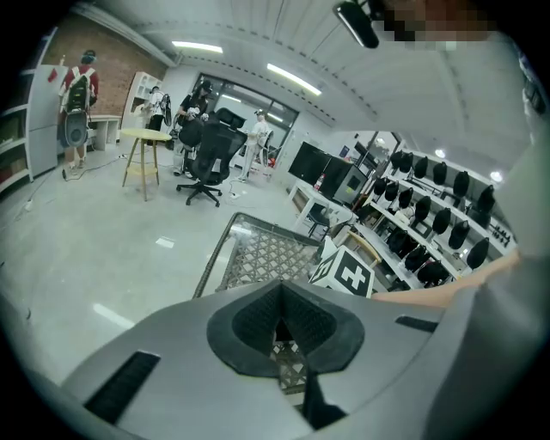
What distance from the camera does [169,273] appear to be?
0.722 m

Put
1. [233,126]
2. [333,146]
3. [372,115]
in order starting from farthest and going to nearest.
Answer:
[333,146], [372,115], [233,126]

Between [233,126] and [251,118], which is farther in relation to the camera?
[251,118]

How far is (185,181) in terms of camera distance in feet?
5.836

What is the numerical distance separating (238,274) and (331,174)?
1429mm

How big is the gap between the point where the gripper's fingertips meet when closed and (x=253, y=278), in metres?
0.254

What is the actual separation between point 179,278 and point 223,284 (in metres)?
0.786

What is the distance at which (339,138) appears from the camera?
3.896m

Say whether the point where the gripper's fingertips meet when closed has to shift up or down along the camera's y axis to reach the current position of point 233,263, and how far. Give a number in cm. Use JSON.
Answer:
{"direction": "down", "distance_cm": 7.1}

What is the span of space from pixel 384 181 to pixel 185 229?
7.555ft

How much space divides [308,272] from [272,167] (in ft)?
13.468

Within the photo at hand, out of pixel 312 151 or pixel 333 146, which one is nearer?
pixel 312 151

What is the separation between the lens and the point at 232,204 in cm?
188.2

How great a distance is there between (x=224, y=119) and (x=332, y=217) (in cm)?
155.2

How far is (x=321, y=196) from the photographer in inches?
55.57

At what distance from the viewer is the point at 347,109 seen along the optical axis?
2408 millimetres

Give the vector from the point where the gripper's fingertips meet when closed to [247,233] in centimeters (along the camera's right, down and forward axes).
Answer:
(-12.2, 0.3, 35.9)

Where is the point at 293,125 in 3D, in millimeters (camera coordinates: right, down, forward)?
(495, -3004, 3638)

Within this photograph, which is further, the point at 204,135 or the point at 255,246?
the point at 204,135

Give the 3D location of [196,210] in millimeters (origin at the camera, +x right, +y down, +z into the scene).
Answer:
(-977, -96, 1401)

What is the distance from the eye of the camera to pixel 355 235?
3.419ft

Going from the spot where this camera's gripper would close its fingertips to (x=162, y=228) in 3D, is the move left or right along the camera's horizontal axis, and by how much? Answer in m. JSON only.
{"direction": "left", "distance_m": 1.070}

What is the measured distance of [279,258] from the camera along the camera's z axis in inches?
17.53

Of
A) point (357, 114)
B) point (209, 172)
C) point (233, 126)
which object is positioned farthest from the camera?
point (357, 114)

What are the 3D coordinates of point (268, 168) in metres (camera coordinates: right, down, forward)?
(-0.298, -1.544, 3.899)

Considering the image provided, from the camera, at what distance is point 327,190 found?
139.8cm

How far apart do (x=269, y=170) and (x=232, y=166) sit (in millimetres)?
1148
